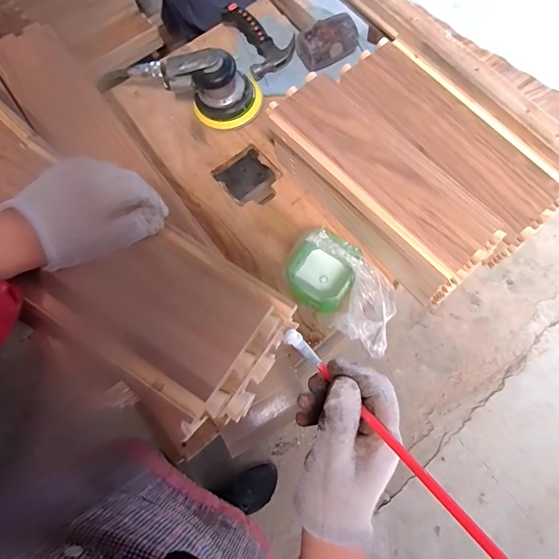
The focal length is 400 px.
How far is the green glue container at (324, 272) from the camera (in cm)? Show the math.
Opposite edges: (339, 237), (302, 305)
Real size ~ 10.8 cm
Size in pixels = sqrt((339 - 302)**2 + (305 - 237)**2) = 77 px
Depth = focal length * real size / size in pixels = 400 * 10.8 / 77 = 56.1 cm
